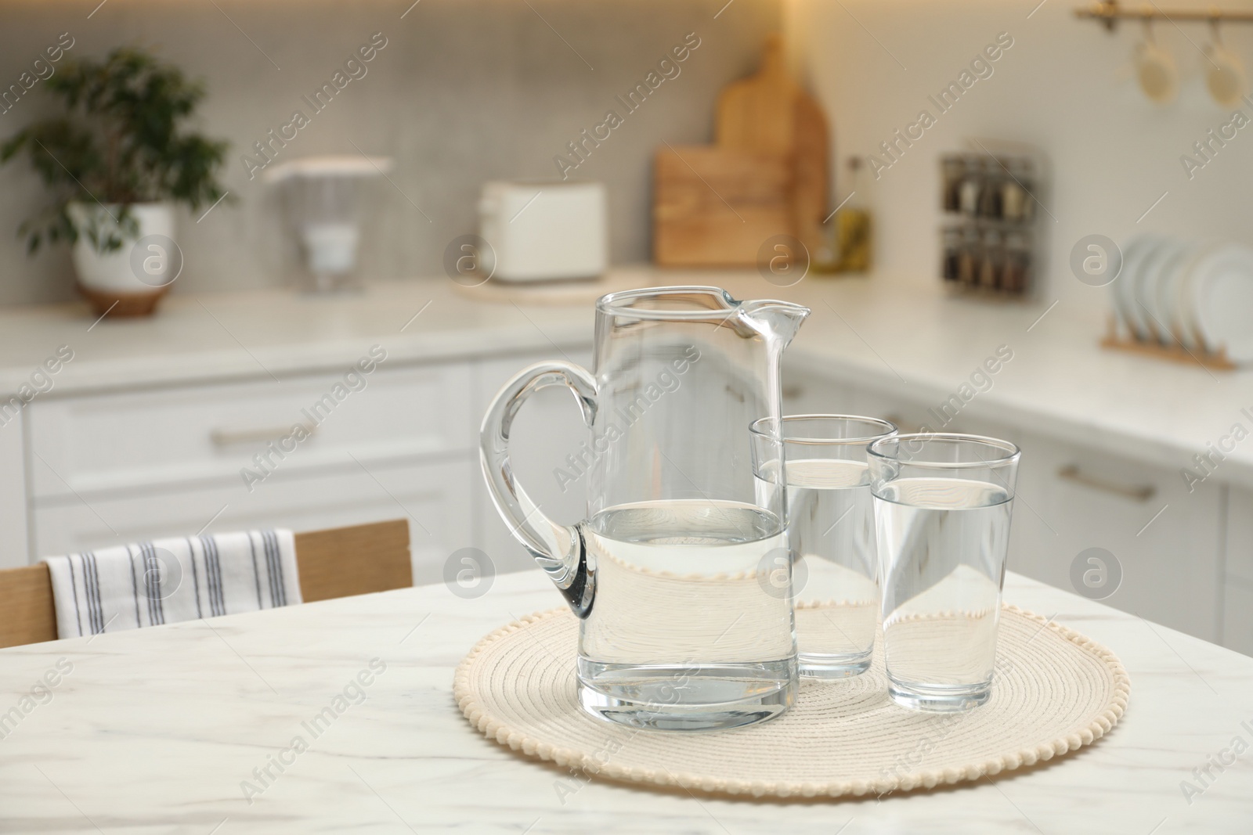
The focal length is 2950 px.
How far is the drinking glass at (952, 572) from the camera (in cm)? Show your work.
Endpoints: (944, 434), (944, 712)
Physical size ≈ 15.0 cm
Size in the image = 712 − 434 = 278 px
Distance from the camera = focal length × physical size / size in the image = 2950 × 15.0 / 278 = 159.2 cm
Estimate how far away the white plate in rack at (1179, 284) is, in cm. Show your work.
Endpoints: (1180, 240), (1187, 347)
Physical size ≈ 11.4 cm
Size in the image = √((1187 − 1180)² + (347 − 240)²) = 107 px
Distance from the camera = focal length × physical size / size in the image = 2950 × 11.4 / 107 = 314.3 cm
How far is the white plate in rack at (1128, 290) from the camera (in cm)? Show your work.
Endpoints: (1142, 235), (1135, 338)
Physical size ≈ 11.5 cm
Size in the image = √((1142 − 1135)² + (338 − 235)²) = 103 px
Distance from the camera = focal length × physical size / size in the image = 2950 × 11.5 / 103 = 329.4 cm
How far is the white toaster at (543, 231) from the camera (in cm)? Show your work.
Endpoints: (479, 233), (608, 234)
Physical size ≈ 18.2 cm
Size in the image = √((608 − 479)² + (234 − 233)²) = 129 px
Distance from the camera = focal length × physical size / size in the image = 2950 × 18.2 / 129 = 416.2 cm
